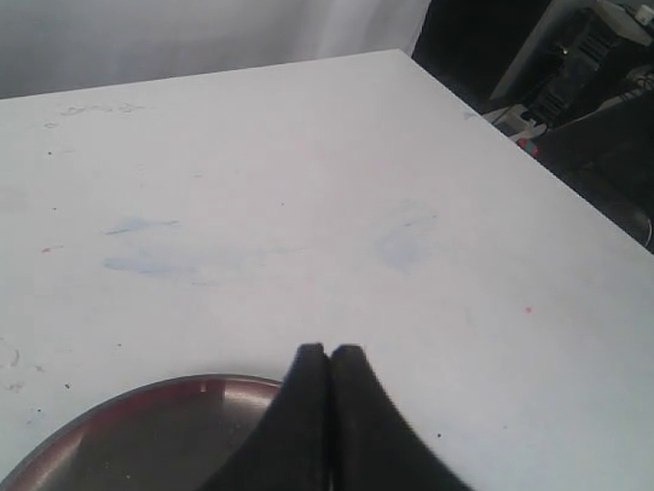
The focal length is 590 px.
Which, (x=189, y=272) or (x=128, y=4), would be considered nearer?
(x=189, y=272)

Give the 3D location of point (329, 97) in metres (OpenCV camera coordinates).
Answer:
(0.003, -0.177, 0.707)

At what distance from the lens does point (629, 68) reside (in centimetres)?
238.3

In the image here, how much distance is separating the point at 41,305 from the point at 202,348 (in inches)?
4.07

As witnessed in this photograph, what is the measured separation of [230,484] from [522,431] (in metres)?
0.413

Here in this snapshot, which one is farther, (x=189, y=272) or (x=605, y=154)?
(x=605, y=154)

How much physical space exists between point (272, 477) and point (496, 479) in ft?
1.222

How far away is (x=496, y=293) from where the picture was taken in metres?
0.539

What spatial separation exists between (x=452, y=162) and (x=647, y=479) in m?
0.365

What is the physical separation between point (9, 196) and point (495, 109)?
2164 millimetres

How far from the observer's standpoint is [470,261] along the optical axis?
1.833 feet

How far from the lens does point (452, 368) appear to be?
45.8cm

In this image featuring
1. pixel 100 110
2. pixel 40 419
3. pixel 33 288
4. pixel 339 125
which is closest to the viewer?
pixel 40 419

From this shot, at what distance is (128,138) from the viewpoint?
0.535m

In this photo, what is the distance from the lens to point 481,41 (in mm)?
2181

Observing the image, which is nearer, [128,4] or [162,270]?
[162,270]

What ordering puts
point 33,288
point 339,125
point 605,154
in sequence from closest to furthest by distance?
point 33,288, point 339,125, point 605,154

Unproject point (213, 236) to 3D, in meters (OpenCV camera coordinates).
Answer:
(-0.090, -0.007, 0.470)

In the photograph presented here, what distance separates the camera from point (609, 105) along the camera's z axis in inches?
110.18

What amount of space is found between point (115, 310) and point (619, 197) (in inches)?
91.47

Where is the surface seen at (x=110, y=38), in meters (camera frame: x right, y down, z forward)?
(-0.221, -0.212, 0.604)

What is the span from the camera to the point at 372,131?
2.214 feet

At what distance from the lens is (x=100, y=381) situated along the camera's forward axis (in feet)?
1.159
